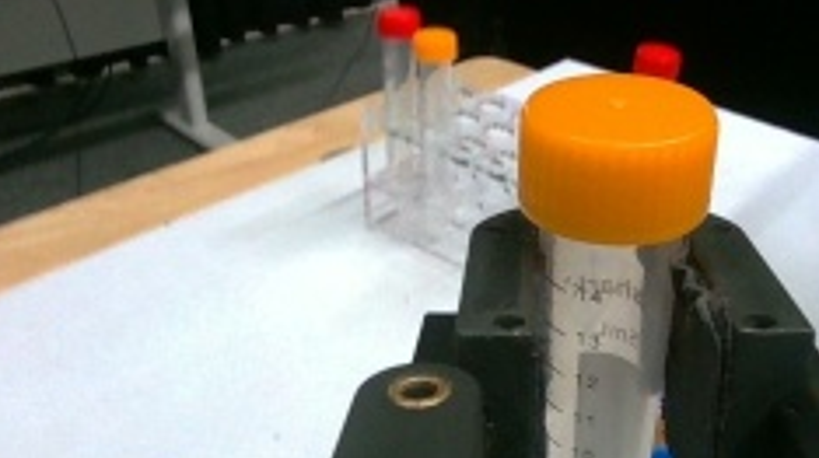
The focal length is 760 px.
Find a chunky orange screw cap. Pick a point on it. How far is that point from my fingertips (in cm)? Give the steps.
Where the fingertips would meet: pixel (598, 293), depth ≈ 11.2 cm
Chunky orange screw cap: pixel (617, 131), depth ≈ 7.5 cm
Ahead = object depth − fingertip depth = 7.5 − 11.2 = -3.7 cm
Right of the fingertips ≈ -0.2 cm
Down from the fingertips ≈ -1.8 cm
Distance = √(ahead² + right² + down²) = √((-3.7)² + (-0.2)² + (-1.8)²) = 4.1 cm
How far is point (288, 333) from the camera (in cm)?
36.4
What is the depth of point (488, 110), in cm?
43.5
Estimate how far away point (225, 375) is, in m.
0.34
